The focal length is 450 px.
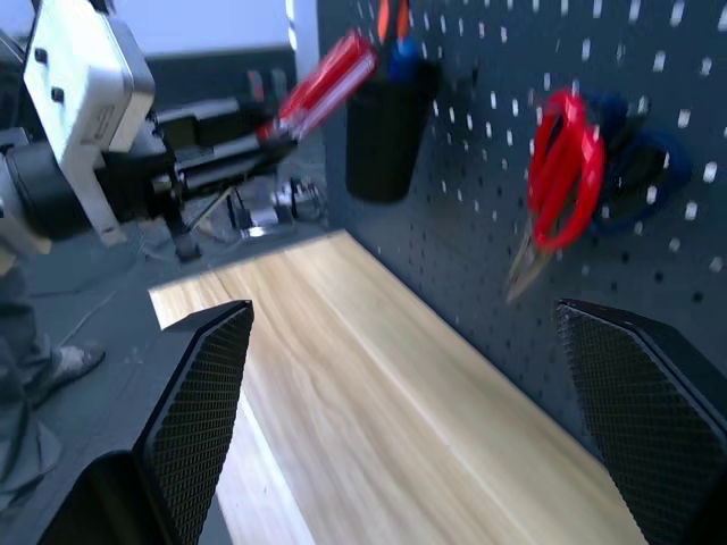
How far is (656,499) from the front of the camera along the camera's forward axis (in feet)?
0.231

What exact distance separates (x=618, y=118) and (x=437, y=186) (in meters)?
0.202

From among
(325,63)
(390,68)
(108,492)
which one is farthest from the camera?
(390,68)

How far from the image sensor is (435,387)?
428 mm

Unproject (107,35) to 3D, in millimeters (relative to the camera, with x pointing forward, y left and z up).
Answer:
(151, 85, 82)

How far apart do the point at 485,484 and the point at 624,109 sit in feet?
0.918

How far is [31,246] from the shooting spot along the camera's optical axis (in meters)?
0.203

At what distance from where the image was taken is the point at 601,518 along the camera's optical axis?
0.323 meters

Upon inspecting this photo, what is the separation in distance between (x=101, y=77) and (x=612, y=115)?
0.795 ft

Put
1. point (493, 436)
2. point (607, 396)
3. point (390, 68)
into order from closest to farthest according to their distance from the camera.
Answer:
1. point (607, 396)
2. point (390, 68)
3. point (493, 436)

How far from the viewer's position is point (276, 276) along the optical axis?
585 millimetres

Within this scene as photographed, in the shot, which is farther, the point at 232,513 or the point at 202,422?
the point at 232,513

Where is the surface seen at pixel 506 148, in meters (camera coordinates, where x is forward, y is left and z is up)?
(0.339, -0.114, 0.095)

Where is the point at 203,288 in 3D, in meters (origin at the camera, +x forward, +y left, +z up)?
(0.570, 0.195, -0.020)

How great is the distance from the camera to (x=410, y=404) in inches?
16.24

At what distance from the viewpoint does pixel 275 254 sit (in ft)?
2.055

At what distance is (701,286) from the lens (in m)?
0.245

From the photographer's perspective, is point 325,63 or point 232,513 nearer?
point 325,63

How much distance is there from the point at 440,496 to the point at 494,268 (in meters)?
0.194

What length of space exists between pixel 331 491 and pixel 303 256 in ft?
1.115

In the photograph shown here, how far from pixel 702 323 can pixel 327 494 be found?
0.913 ft

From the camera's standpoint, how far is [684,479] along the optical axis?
0.065 meters
